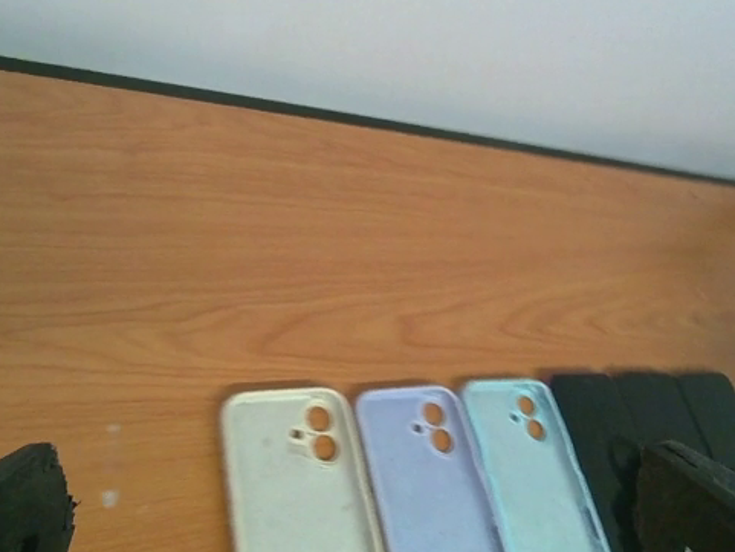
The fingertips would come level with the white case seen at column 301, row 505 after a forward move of 16 centimetres.
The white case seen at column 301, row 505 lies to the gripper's left.
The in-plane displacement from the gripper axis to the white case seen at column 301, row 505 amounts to 2 centimetres to the left and 18 centimetres down.
